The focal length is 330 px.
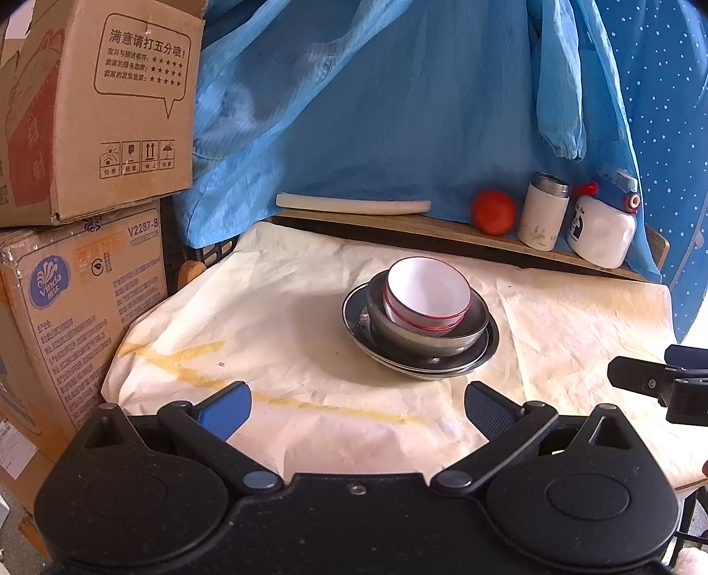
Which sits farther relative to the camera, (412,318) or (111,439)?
(412,318)

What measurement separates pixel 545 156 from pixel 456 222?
0.567 feet

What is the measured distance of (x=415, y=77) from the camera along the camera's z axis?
1.230 feet

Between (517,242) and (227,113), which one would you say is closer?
(227,113)

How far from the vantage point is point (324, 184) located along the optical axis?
0.472 meters

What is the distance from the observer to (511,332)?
0.358 m

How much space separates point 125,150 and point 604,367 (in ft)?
1.729

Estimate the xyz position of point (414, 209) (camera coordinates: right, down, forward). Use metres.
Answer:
(0.079, -0.153, 0.463)

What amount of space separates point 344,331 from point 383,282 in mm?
66

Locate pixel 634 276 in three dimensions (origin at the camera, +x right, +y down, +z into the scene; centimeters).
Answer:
(45.1, -6.2, 40.3)

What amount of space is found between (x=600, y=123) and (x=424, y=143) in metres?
0.291

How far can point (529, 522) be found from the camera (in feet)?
0.152

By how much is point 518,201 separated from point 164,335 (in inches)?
19.09

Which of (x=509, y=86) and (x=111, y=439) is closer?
(x=111, y=439)

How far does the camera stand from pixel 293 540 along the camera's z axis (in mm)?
46

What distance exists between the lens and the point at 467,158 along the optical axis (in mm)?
423

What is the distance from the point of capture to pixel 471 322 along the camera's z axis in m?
0.297

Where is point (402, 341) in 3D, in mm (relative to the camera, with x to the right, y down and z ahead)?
(36, 23, 278)

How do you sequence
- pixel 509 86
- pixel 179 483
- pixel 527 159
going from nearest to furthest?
pixel 179 483 → pixel 509 86 → pixel 527 159

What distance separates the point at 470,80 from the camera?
358 mm

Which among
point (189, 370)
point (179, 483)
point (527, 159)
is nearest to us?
point (179, 483)

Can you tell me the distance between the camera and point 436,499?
5.8 cm

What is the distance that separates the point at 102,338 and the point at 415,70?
50.1cm
